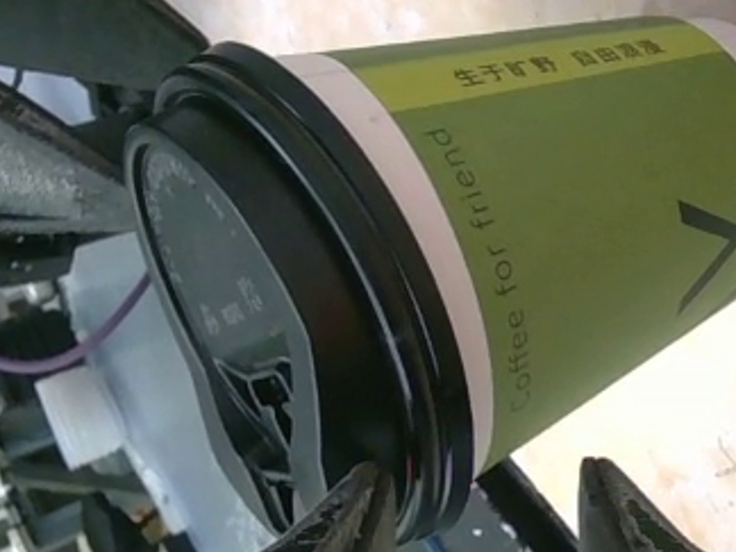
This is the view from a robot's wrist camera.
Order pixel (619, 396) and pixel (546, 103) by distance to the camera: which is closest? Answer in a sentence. Pixel (546, 103) is nearer.
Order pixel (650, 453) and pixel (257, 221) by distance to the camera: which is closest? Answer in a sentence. Pixel (257, 221) is nearer.
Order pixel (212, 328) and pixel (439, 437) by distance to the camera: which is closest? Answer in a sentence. Pixel (439, 437) is nearer.
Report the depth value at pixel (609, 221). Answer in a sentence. I'd say 160 mm.
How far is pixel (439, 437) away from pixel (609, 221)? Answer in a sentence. They're about 48 mm apart.
